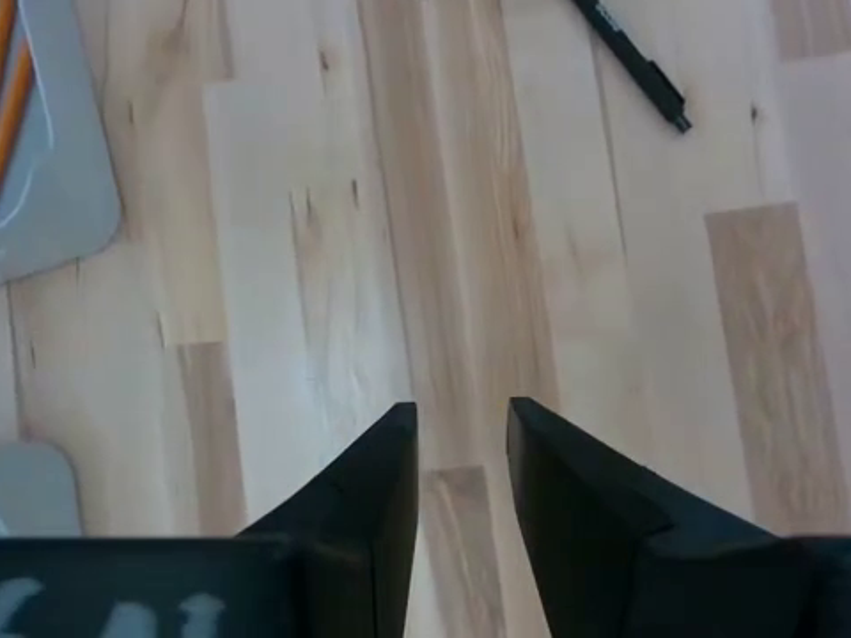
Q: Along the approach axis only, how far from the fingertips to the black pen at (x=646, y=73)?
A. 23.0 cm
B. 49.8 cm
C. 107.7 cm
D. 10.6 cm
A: A
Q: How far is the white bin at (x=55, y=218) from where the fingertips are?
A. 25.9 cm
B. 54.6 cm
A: A
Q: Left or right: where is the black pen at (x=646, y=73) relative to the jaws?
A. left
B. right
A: B
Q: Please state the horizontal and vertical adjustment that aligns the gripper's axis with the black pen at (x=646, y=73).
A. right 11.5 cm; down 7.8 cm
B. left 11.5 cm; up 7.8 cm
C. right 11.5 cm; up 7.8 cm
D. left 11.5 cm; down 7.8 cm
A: C
